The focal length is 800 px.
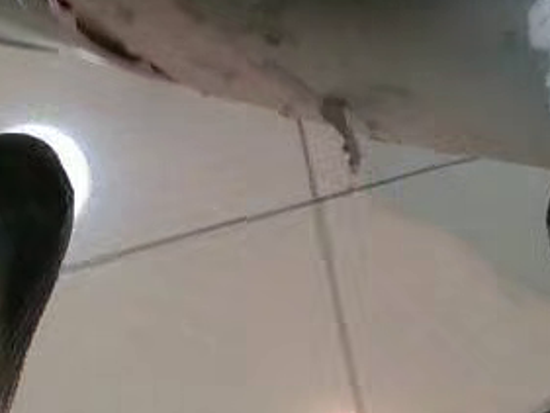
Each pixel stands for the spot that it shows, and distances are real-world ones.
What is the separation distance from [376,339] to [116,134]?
0.287 metres

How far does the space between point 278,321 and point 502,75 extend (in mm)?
600

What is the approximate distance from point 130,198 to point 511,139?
528mm

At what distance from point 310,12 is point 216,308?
57.5 centimetres

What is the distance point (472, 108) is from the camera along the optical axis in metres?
0.078

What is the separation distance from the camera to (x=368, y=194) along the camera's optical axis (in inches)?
26.05

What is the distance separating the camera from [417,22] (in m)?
0.072

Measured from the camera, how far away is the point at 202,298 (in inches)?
24.99

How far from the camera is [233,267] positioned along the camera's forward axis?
0.638 meters

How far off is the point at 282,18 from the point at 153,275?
0.550 m

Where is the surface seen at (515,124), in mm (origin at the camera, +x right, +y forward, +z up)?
(23, 78, 8)

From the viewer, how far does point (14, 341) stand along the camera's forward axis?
8.6 cm

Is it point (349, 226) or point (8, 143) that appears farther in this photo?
point (349, 226)

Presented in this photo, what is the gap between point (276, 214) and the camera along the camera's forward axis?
639 millimetres

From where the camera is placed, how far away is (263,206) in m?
0.633

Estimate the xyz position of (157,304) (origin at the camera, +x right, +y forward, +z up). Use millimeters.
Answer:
(-90, 622, -73)

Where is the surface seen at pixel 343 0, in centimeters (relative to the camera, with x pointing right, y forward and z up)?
(0.6, 7.3, 1.9)

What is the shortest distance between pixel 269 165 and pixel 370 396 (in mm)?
229

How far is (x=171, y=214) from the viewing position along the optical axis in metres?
0.608
